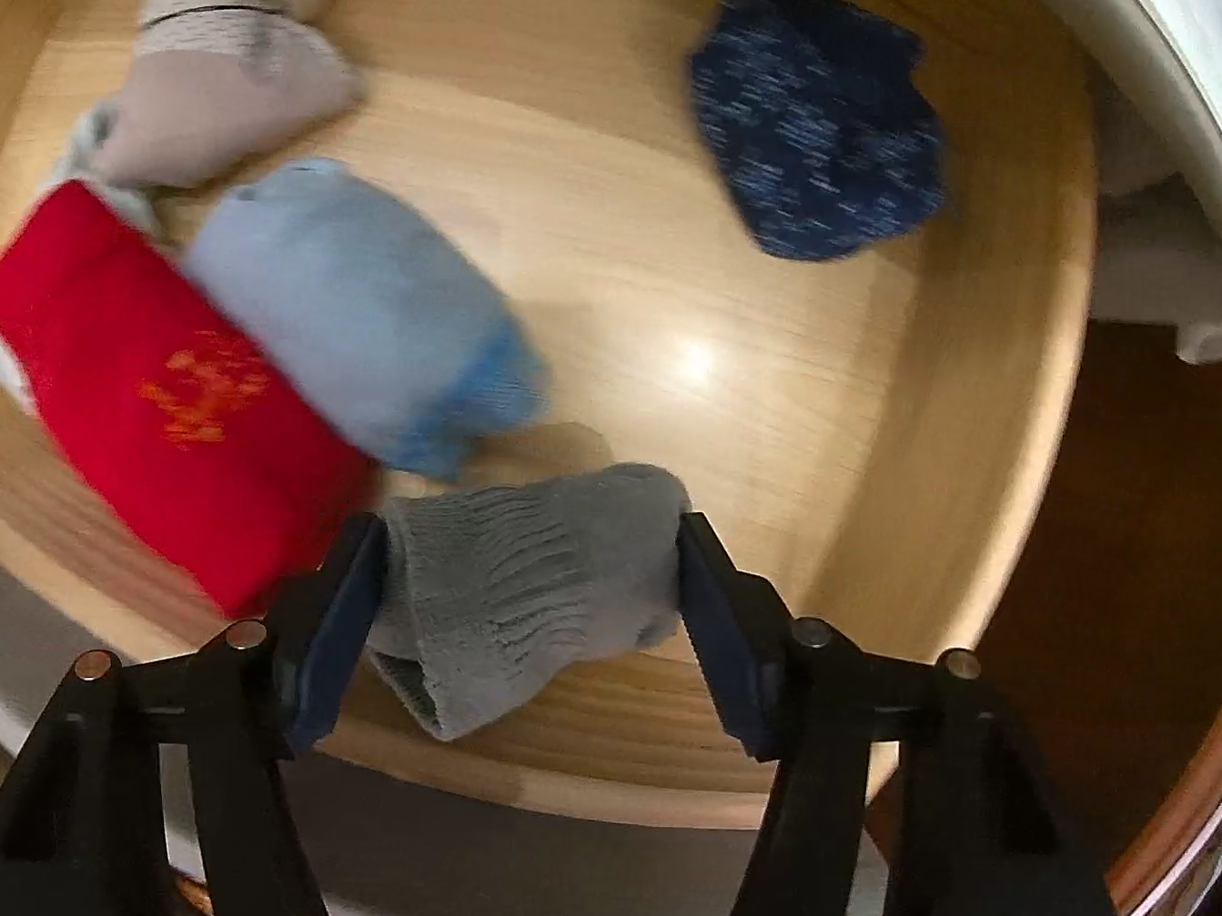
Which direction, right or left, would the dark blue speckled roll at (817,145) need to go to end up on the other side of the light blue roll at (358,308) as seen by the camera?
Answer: left
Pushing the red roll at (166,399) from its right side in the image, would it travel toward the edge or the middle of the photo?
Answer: the edge
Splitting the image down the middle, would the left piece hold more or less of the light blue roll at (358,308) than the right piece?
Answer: more
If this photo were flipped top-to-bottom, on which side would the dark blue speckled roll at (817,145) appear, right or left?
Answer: right
